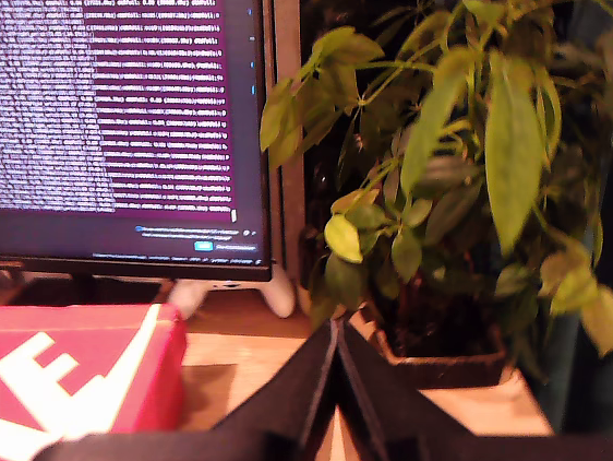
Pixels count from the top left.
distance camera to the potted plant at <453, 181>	41.2cm
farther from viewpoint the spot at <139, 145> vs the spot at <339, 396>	the spot at <139, 145>
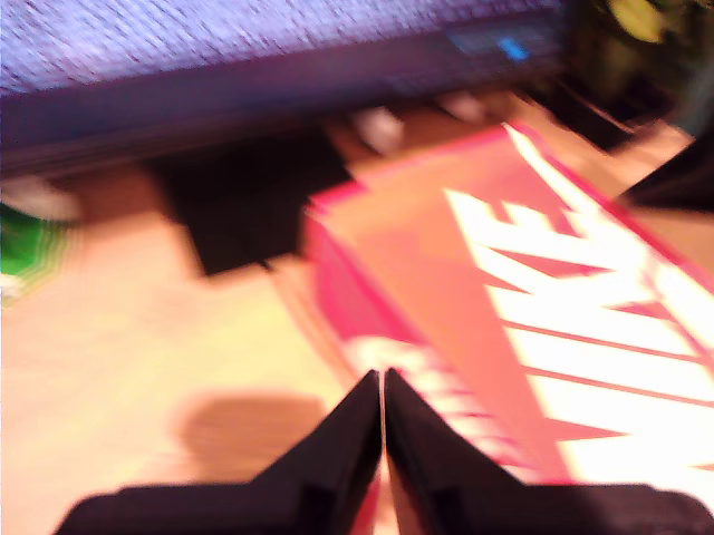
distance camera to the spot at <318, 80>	35.3cm
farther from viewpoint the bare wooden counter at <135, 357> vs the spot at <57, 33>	the bare wooden counter at <135, 357>
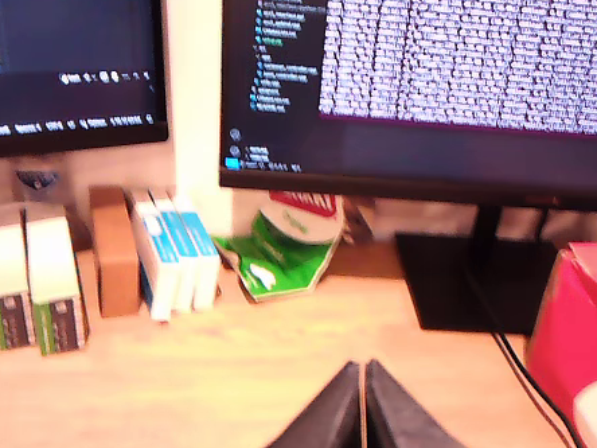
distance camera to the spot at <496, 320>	53.9cm
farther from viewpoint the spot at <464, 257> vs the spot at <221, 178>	the spot at <464, 257>
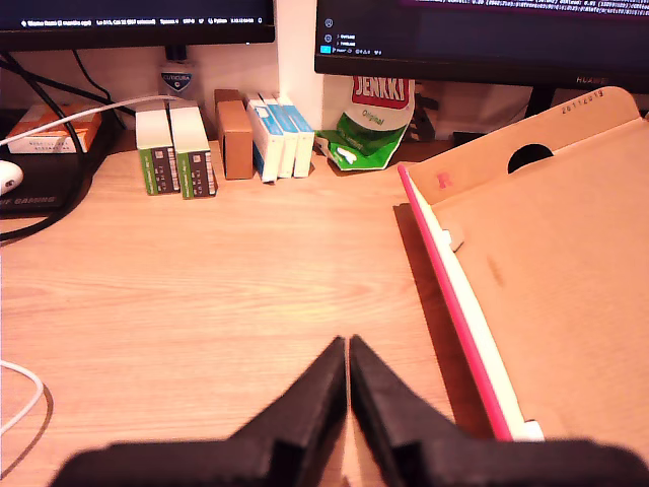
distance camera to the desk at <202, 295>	34.0cm
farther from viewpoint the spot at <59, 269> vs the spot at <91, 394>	the spot at <59, 269>
